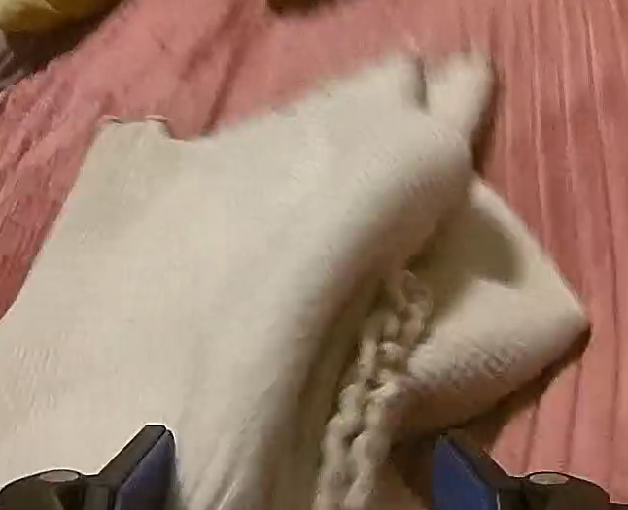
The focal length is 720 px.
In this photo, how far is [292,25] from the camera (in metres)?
0.43

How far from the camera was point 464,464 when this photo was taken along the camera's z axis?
0.11 metres

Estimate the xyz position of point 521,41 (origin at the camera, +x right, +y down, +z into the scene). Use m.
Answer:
(0.085, -0.088, 0.280)

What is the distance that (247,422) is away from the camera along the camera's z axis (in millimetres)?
133

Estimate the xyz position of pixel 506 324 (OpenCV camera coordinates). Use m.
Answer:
(0.049, 0.018, 0.181)

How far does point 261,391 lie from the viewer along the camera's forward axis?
136 millimetres

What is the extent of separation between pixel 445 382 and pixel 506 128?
5.02 inches

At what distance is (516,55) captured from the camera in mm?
278

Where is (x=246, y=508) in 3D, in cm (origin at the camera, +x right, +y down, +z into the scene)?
(-1.2, 4.6, 12.6)

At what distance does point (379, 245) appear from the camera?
0.515 ft

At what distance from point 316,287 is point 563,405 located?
0.08 meters

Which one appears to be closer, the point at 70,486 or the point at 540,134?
the point at 70,486

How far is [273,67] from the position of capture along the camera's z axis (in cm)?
40.5

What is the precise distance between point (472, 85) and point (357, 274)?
137 mm

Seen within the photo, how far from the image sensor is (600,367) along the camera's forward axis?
17.8 centimetres

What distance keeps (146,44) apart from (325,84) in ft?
1.03

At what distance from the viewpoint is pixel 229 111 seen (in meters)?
0.41

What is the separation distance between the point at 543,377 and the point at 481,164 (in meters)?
0.09

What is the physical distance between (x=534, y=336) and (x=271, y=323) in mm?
76
